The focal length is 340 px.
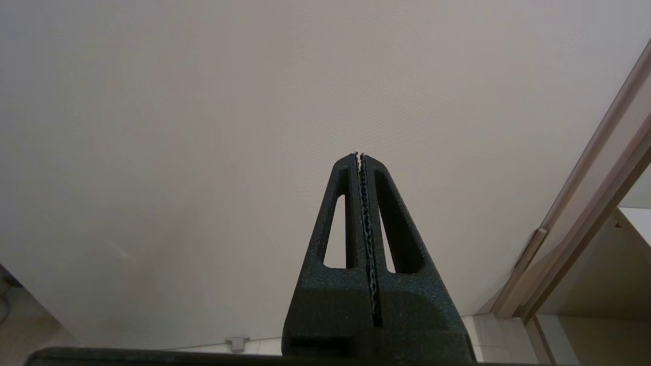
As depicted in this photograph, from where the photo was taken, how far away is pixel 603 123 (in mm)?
458

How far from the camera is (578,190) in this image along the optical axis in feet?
1.74

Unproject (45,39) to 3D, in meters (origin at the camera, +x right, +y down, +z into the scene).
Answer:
(-0.275, -0.141, 0.334)

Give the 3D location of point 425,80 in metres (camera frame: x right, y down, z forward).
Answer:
(0.114, -0.117, 0.392)

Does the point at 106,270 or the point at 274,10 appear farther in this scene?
the point at 106,270

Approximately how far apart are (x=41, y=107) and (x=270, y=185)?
272 millimetres

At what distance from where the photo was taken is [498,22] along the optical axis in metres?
0.36

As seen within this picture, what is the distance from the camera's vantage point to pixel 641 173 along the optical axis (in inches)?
19.60

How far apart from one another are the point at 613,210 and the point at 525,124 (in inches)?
10.08

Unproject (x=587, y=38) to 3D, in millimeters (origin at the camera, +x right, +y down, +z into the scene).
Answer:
(287, -159, 374)

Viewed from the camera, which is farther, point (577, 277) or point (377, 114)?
point (577, 277)

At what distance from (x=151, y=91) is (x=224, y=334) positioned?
59.5cm

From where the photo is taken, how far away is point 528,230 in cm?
59.8

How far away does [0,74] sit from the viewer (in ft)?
1.16

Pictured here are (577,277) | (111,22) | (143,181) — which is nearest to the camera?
(111,22)

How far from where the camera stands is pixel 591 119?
450 mm

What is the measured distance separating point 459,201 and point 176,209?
0.42m

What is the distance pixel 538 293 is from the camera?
28.79 inches

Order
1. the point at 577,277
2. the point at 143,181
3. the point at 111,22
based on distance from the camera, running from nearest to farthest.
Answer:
the point at 111,22 < the point at 143,181 < the point at 577,277

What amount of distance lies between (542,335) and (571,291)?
0.12m

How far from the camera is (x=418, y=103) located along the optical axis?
1.349 ft

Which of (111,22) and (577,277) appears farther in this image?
(577,277)

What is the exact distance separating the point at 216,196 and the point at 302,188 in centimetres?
12.0
